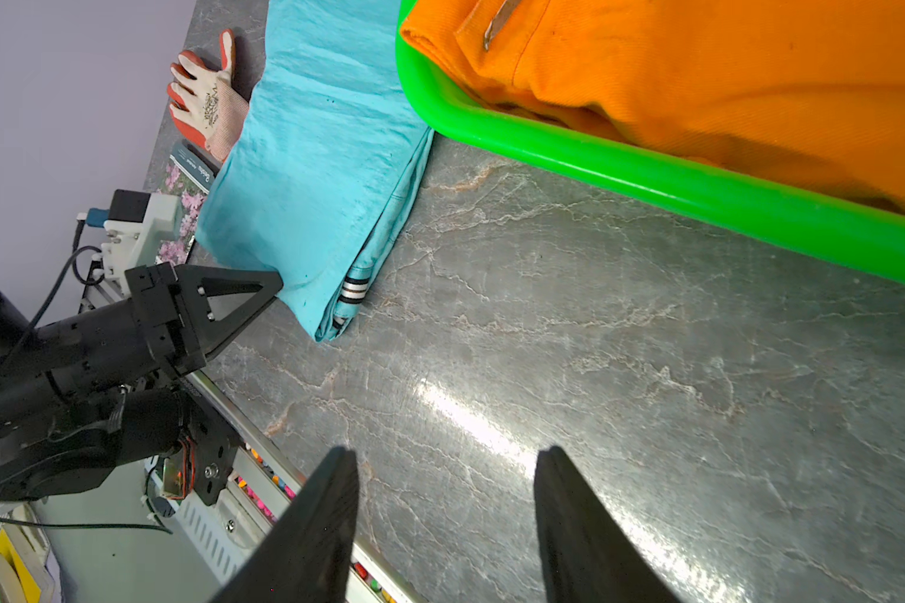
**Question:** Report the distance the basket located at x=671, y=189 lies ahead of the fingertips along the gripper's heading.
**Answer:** About 8.0 centimetres.

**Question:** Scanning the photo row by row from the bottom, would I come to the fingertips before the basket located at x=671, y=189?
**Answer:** Yes.

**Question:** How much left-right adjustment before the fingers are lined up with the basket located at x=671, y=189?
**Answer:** Right by 8.6 centimetres.

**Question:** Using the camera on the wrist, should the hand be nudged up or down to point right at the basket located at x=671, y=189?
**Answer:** Up.

